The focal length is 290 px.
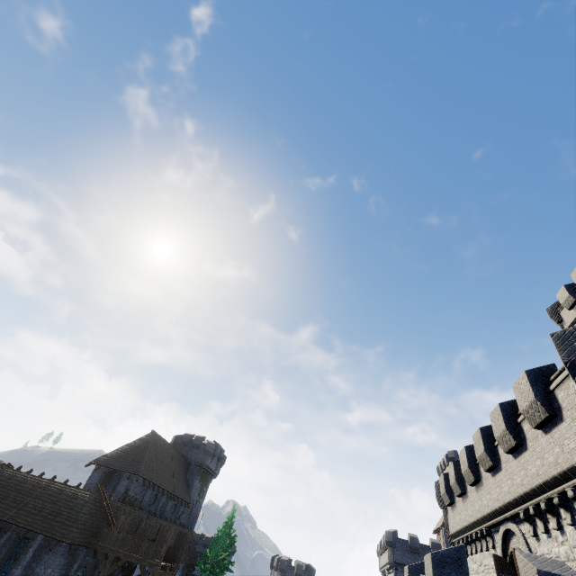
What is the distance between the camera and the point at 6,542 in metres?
22.2

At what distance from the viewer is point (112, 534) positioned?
2328 cm

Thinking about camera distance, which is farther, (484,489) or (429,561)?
(484,489)

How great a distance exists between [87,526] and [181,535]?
7.61 meters

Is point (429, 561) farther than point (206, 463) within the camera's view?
No

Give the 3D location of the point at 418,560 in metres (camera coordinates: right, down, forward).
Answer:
(18.85, 39.47, 41.75)

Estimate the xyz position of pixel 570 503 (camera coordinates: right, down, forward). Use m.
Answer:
(9.93, 7.58, 10.13)

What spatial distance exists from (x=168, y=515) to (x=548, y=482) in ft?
146

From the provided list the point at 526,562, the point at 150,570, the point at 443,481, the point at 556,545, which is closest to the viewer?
the point at 526,562

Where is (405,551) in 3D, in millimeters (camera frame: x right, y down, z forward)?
(17383, 38962, 42625)

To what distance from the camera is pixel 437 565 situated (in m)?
10.4

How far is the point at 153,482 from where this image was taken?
1362 inches

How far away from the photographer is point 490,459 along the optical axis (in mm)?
14719

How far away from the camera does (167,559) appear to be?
78.9 ft

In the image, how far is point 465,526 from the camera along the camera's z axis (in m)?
18.2

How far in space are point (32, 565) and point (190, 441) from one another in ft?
93.2

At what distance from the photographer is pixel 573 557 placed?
9.84 meters

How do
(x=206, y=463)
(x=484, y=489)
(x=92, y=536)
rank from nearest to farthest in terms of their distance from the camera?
(x=484, y=489) → (x=92, y=536) → (x=206, y=463)

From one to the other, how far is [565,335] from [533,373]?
271cm

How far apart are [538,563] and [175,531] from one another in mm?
42856

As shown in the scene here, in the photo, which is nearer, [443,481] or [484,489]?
[484,489]

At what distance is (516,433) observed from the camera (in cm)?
1279

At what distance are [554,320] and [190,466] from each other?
171 feet
